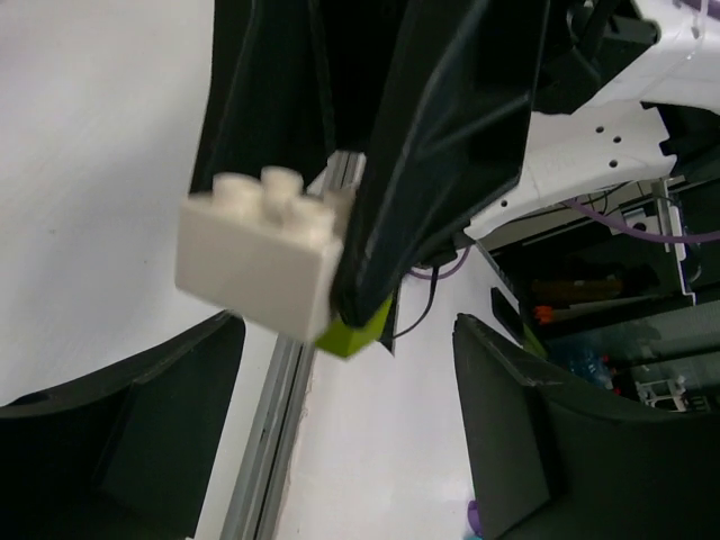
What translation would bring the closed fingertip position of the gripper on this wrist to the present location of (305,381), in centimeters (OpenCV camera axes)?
(-4.5, 8.4, 26.5)

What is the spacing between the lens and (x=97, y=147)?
0.326 m

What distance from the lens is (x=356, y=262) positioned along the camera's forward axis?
0.079 meters

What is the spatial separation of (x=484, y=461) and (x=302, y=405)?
0.314 meters

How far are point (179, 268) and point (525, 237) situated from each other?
3.751 meters

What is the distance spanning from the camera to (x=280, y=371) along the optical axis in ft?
1.307

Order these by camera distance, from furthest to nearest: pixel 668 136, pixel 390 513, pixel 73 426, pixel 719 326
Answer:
pixel 719 326 → pixel 390 513 → pixel 668 136 → pixel 73 426

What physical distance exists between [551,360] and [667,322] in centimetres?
104.3

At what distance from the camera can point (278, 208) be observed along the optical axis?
83 millimetres

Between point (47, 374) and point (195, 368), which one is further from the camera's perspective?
point (47, 374)

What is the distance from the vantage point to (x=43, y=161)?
0.958 feet

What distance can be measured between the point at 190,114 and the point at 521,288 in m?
4.190

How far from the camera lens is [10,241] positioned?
262 millimetres

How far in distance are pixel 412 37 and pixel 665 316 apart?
467.8 cm

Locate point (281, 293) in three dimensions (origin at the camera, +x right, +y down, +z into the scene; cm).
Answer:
(-1.4, 0.3, 7.8)

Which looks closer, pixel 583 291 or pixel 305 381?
pixel 305 381

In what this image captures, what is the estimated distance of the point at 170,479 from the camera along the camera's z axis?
9.9cm

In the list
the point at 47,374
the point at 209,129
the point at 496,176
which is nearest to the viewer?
the point at 209,129

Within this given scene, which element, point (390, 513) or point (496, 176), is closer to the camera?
point (496, 176)

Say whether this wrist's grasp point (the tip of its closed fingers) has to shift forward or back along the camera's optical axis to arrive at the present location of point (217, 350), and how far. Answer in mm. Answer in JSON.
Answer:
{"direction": "back", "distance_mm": 20}

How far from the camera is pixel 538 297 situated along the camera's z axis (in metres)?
4.276

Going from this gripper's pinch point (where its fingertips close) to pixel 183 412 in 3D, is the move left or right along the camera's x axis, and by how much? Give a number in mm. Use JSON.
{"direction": "left", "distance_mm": 36}

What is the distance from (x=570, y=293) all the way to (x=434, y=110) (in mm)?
4490

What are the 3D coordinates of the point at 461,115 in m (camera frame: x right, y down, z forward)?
(0.024, -0.038, 0.105)

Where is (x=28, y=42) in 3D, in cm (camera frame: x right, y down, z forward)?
(-23.5, -16.5, 31.1)

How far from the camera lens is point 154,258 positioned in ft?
1.101

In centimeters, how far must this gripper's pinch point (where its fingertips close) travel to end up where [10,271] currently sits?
22.7
